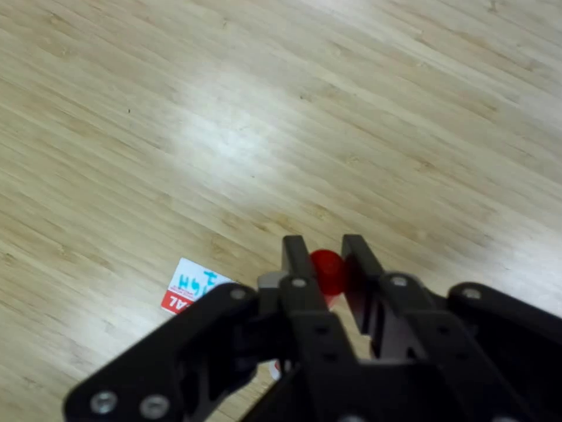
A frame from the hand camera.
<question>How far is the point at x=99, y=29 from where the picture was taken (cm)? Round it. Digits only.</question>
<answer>27</answer>
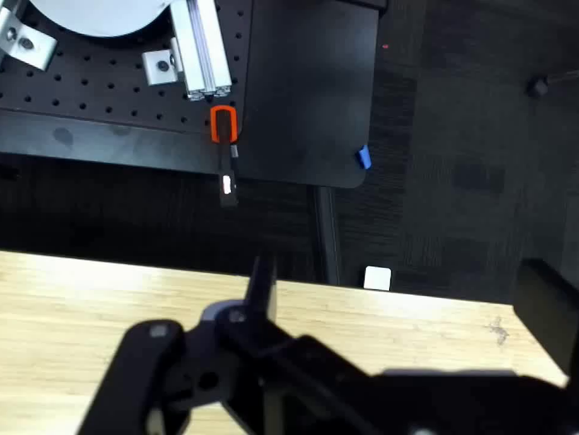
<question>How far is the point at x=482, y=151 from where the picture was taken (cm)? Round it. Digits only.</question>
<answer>135</answer>
